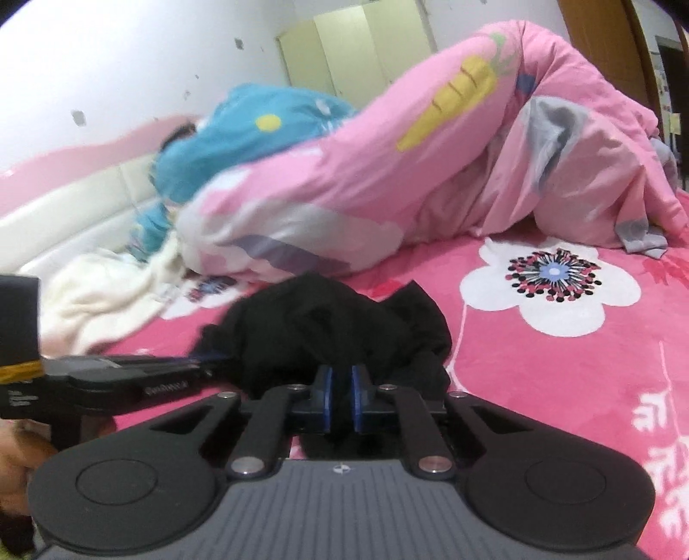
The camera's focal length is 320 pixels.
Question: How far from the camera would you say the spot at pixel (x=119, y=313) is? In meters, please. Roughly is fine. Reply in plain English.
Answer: The distance between the lens and the spot at pixel (x=119, y=313) is 0.51 meters.

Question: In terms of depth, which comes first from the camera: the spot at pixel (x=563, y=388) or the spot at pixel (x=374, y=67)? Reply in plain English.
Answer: From the camera's viewpoint, the closer of the spot at pixel (x=563, y=388) and the spot at pixel (x=374, y=67) is the spot at pixel (x=563, y=388).

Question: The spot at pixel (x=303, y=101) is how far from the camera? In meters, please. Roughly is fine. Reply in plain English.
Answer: The camera is separated from the spot at pixel (x=303, y=101) by 0.74 meters.

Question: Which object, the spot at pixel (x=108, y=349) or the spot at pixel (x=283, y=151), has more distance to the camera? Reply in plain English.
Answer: Seen from the camera, of the spot at pixel (x=108, y=349) and the spot at pixel (x=283, y=151) the further one is the spot at pixel (x=283, y=151).

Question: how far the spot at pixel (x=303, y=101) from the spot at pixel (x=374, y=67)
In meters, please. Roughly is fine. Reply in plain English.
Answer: The spot at pixel (x=374, y=67) lies at a distance from the spot at pixel (x=303, y=101) of about 1.38 meters.

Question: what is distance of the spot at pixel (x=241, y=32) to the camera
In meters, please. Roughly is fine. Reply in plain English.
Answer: The camera depth at the spot at pixel (x=241, y=32) is 1.49 meters.

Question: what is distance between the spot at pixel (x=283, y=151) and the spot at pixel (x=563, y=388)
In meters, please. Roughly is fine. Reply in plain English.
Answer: distance from the spot at pixel (x=283, y=151) to the spot at pixel (x=563, y=388) is roughly 0.69 meters

